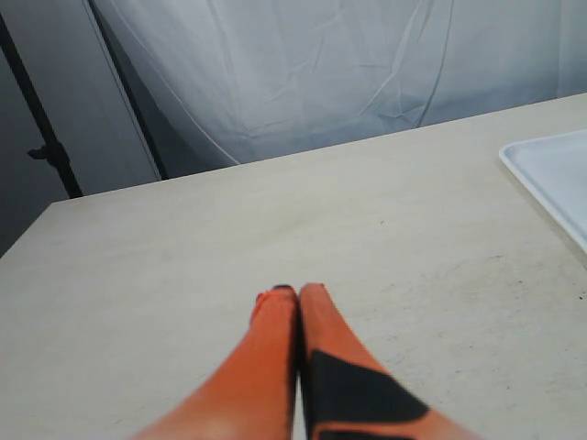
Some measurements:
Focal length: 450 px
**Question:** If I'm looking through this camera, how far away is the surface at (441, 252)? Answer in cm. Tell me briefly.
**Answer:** The camera depth at the surface at (441, 252) is 44.0 centimetres.

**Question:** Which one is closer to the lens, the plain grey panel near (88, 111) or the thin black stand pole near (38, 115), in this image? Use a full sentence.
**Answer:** When the plain grey panel near (88, 111) and the thin black stand pole near (38, 115) are compared by distance to the camera, the closer is the thin black stand pole.

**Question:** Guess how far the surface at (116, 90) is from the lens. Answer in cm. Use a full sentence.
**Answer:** From where the picture was taken, the surface at (116, 90) is about 80.0 centimetres away.

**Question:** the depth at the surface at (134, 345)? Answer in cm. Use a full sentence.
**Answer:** Relative to the camera, the surface at (134, 345) sits at a depth of 41.4 centimetres.

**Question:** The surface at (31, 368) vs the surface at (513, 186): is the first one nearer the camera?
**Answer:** yep

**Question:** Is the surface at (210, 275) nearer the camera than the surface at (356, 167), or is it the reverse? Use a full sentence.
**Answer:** Comparing the surface at (210, 275) with the surface at (356, 167), the nearer to the camera is the surface at (210, 275).

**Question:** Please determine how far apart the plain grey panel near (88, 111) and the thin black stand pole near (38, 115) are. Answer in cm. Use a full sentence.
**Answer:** The plain grey panel near (88, 111) and the thin black stand pole near (38, 115) sit about 13.2 centimetres from each other.

